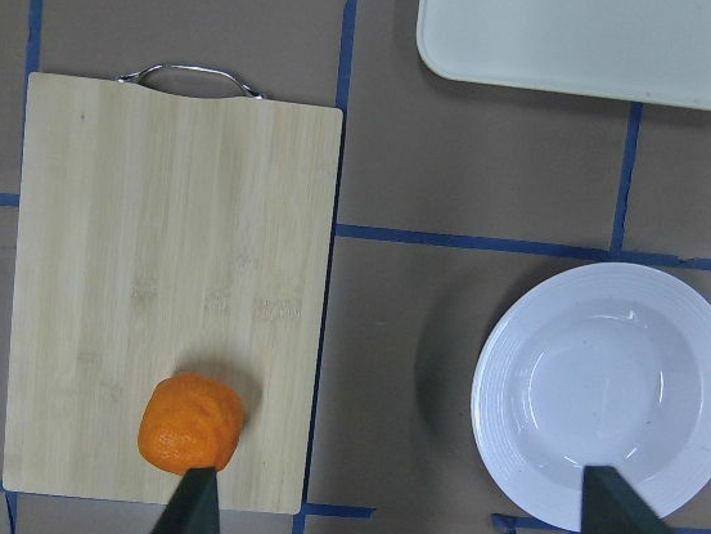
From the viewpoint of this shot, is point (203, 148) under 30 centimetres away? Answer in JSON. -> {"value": false}
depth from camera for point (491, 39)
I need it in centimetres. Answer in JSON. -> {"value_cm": 47.8}
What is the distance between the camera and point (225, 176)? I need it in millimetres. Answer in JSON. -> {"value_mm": 467}
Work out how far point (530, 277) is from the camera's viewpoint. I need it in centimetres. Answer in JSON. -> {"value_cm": 50.4}
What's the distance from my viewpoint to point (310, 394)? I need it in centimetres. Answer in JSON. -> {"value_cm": 49.0}
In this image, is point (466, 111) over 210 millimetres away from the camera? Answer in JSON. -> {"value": true}
